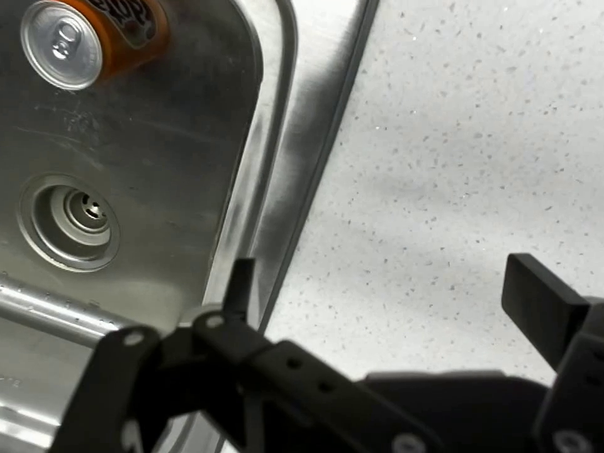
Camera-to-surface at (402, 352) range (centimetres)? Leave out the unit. 33.5
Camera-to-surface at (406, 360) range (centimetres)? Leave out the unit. 33.8
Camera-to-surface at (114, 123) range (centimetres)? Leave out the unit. 42.0
